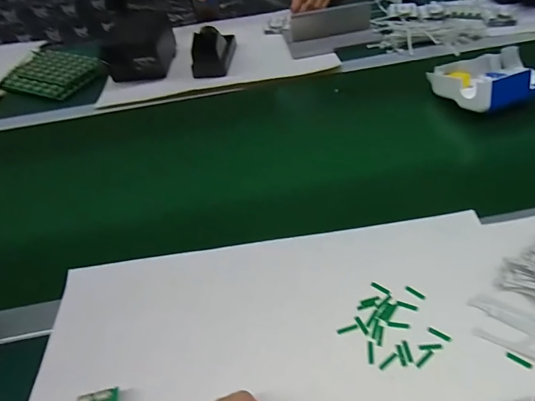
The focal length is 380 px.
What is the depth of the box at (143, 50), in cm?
81.2
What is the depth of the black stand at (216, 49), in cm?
79.5
